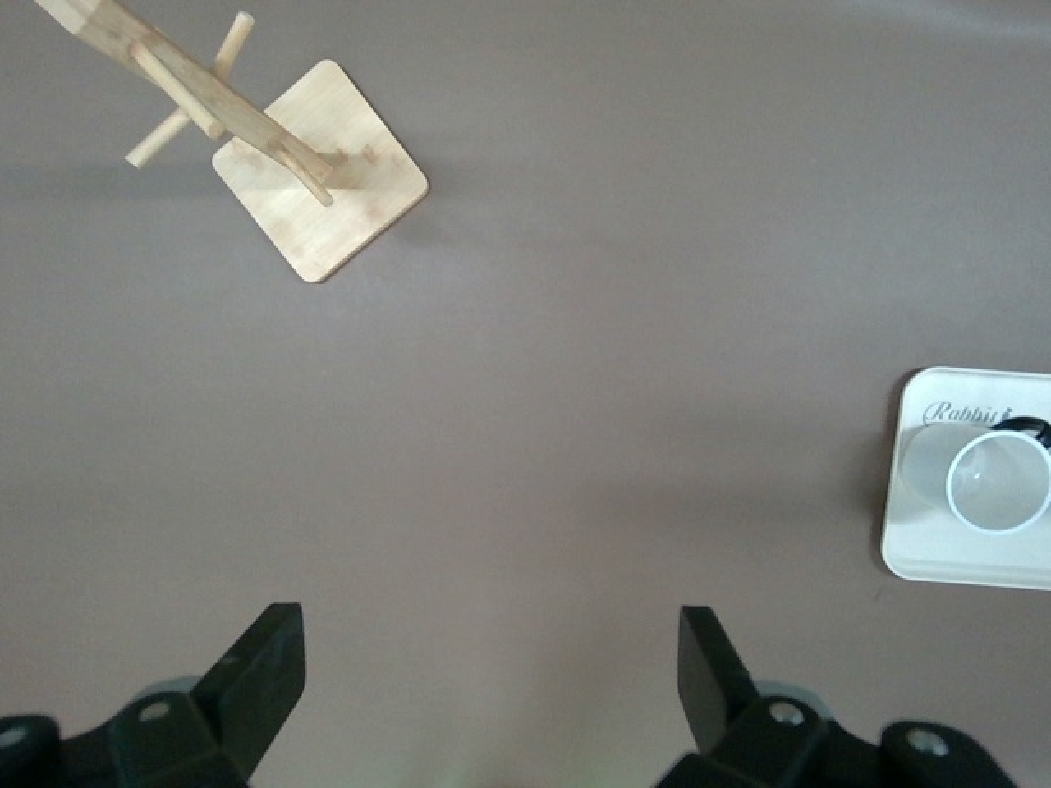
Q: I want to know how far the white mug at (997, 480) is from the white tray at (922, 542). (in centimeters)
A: 9
